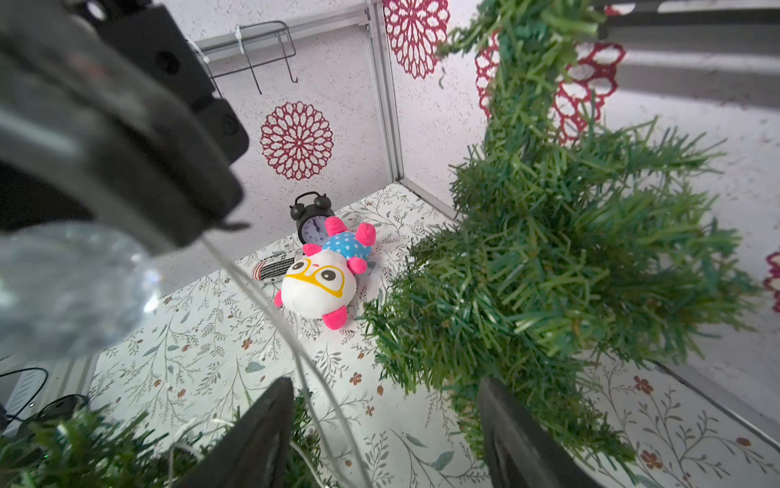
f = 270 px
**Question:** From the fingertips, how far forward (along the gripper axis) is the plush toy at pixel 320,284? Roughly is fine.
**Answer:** 29 cm.

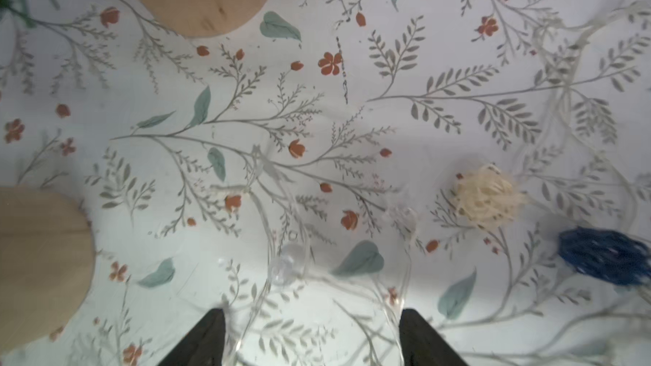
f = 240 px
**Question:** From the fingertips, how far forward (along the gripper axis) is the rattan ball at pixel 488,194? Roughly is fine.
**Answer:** 6 cm.

